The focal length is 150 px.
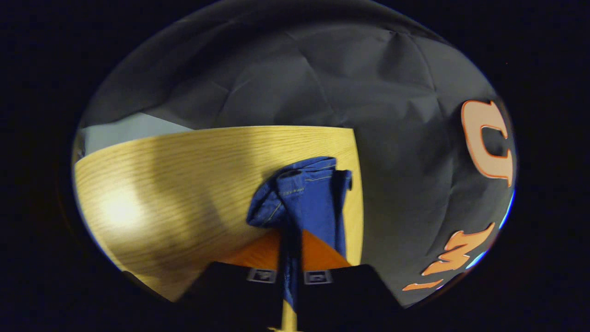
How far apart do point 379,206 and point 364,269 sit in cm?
51.4

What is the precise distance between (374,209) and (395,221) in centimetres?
10.5

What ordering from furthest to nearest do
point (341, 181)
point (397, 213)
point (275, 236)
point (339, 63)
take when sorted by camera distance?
1. point (397, 213)
2. point (339, 63)
3. point (341, 181)
4. point (275, 236)

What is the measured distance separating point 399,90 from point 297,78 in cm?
32.0

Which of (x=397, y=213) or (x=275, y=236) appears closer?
(x=275, y=236)

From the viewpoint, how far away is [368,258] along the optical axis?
21.89 inches

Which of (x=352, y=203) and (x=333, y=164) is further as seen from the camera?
(x=352, y=203)

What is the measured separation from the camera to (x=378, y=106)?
367 millimetres

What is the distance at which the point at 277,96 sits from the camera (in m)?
0.452

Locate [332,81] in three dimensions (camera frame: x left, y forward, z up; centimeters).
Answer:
(-11.3, 37.1, 31.5)

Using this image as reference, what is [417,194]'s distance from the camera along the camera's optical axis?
1.192 feet

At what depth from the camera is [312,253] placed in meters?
0.086

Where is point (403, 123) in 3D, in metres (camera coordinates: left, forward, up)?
(-0.333, 0.345, 0.166)

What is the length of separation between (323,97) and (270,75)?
0.644ft

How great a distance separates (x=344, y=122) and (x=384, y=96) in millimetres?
181

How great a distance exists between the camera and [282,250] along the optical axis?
0.091 m

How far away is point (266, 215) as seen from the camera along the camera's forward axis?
0.392ft

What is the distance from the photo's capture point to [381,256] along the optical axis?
0.487 m

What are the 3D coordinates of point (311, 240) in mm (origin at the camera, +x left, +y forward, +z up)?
(-13, 107, -64)

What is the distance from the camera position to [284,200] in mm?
128

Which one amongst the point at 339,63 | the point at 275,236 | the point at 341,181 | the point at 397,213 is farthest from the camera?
the point at 397,213

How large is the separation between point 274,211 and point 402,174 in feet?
1.517
